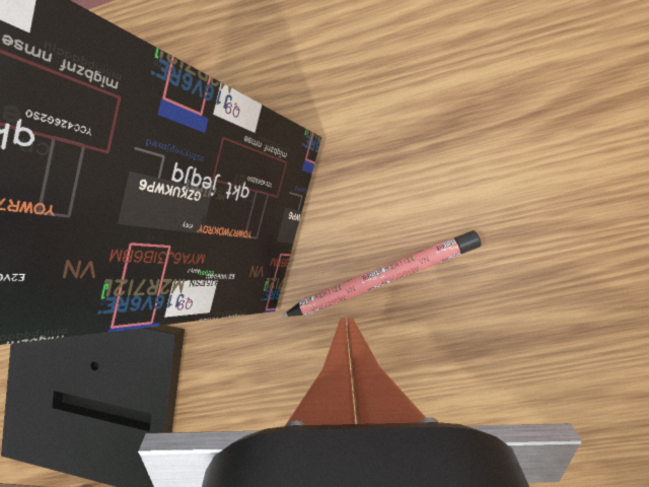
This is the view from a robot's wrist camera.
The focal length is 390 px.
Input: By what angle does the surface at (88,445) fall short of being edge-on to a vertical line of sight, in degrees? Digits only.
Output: 90
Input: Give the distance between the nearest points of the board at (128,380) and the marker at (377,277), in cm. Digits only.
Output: 8
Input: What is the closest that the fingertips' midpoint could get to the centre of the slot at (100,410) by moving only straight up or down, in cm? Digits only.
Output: 22
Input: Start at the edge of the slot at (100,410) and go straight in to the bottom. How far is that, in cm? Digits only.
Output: 1
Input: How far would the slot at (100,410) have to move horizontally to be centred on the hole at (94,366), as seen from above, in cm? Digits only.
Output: 3
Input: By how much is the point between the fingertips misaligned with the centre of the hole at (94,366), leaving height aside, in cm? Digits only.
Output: 21
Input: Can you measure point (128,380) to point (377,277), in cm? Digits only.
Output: 20
